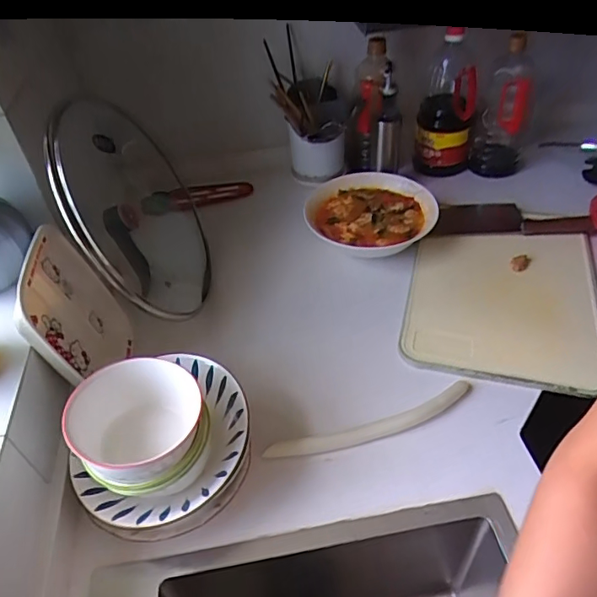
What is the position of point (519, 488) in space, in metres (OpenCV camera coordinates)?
(0.247, 0.213, 0.573)

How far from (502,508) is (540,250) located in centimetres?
43.7

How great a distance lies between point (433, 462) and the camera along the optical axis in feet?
1.972

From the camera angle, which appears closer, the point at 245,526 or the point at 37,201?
the point at 245,526

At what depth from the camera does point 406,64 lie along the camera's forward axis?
841 millimetres

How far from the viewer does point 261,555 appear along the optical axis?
53.9cm

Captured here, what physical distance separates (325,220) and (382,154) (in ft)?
0.541

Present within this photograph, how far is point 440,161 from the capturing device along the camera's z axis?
3.216 ft

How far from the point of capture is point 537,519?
1.294ft

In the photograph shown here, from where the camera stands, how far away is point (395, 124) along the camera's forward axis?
0.876m

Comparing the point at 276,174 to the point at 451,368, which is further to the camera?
the point at 276,174

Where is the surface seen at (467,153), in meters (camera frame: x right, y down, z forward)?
(0.321, -0.276, 0.971)

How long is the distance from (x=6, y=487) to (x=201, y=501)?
0.211m

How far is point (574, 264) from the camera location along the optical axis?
799mm

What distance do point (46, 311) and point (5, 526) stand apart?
9.49 inches

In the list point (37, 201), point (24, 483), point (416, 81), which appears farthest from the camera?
point (416, 81)

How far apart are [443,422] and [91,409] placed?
41.3 centimetres

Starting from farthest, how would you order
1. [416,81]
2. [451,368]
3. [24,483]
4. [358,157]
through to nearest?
[358,157], [416,81], [451,368], [24,483]

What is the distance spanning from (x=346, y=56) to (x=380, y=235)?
0.361 m

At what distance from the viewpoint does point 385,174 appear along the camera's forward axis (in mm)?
925

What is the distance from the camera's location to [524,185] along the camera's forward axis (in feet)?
3.227

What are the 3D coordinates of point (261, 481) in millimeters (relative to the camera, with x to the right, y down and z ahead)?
(-43, 216, 601)
